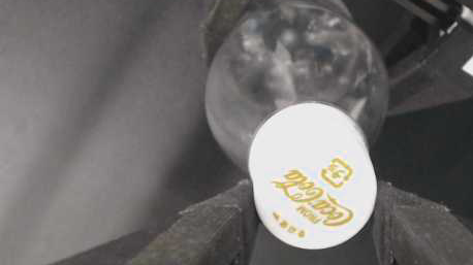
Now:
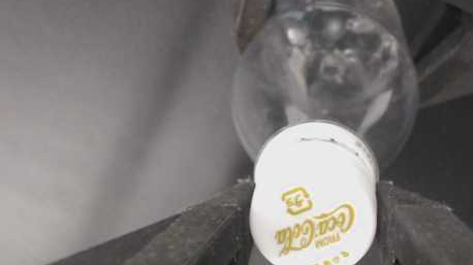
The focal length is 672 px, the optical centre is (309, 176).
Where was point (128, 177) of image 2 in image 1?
[53, 179]
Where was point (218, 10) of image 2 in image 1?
[174, 11]
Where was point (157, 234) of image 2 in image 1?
on the gripper
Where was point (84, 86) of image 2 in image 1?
[16, 75]
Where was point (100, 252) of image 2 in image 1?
on the gripper
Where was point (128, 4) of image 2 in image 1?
out of view
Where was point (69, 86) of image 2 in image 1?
[0, 73]
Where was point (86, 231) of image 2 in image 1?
out of view
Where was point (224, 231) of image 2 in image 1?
on the gripper
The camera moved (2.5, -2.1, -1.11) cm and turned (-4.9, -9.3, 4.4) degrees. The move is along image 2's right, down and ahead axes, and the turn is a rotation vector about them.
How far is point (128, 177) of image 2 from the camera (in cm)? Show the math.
Same point in image 1: (53, 179)
Lens distortion: small
Corrected for the turn = (53, 179) rotated by (4.9, 9.3, -4.4) degrees = (170, 137)
Disparity in x = 170 - 128 = 42 px
Pixels from centre = 170 - 309 = -139 px
Depth = (focal length * move right - pixels from centre * move ahead) / disparity = (672 * 2.5 - (-139) * (-1.11)) / 42 = (1680 - 154.29) / 42 = 1525.71 / 42 = 36.3 cm
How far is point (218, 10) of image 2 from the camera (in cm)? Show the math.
Same point in image 1: (174, 11)
Lens distortion: small
Corrected for the turn = (174, 11) rotated by (4.9, 9.3, -4.4) degrees = (268, -40)
Disparity in x = 268 - 218 = 50 px
Pixels from centre = 268 - 309 = -41 px
Depth = (focal length * move right - pixels from centre * move ahead) / disparity = (672 * 2.5 - (-41) * (-1.11)) / 50 = (1680 - 45.51) / 50 = 1634.49 / 50 = 32.7 cm
